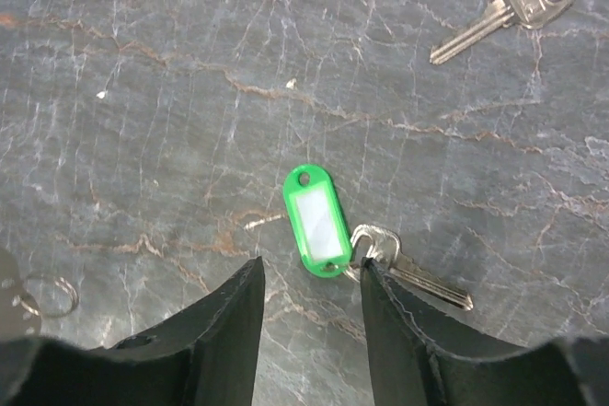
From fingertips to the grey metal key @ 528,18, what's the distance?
Looks like 0.122 m.

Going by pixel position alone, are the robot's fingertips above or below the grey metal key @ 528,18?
In the photo, the robot's fingertips are below the grey metal key @ 528,18.

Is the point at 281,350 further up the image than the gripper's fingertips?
No.

